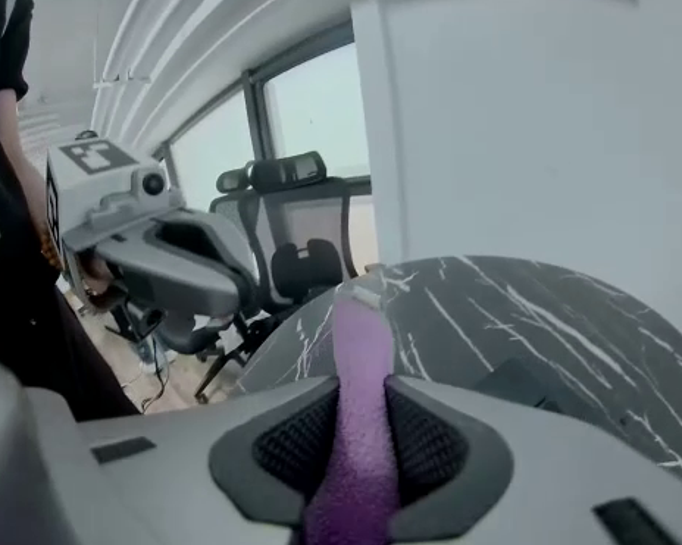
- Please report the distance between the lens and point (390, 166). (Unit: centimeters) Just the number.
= 74.7
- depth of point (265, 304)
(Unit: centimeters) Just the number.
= 103.0
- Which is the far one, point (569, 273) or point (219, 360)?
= point (219, 360)
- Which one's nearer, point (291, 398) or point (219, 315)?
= point (291, 398)
